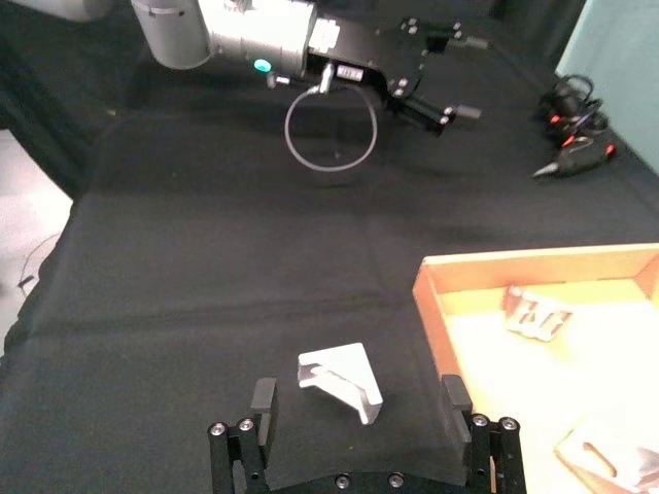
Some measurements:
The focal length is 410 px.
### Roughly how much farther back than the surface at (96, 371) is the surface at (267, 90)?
The gap is 23.3 centimeters.

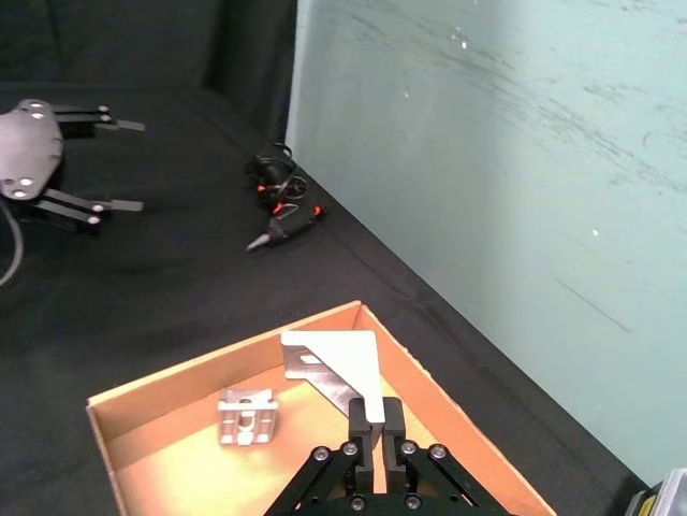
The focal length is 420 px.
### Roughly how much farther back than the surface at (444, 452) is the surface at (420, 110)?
The gap is 61.2 centimeters.

